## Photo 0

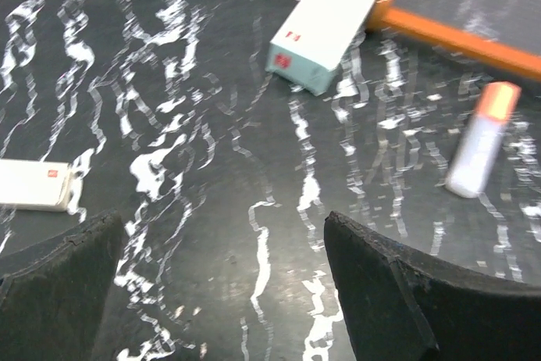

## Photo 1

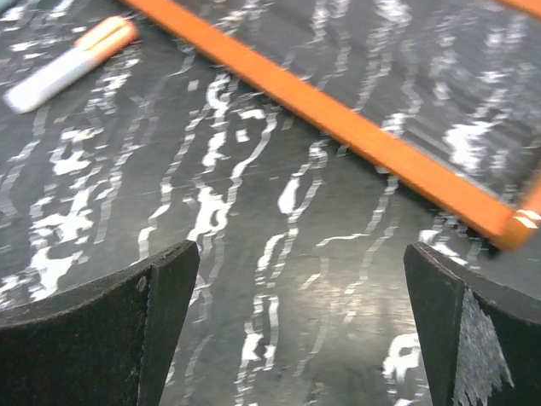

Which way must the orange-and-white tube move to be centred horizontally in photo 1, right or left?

Right

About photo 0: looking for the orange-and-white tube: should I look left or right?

Right

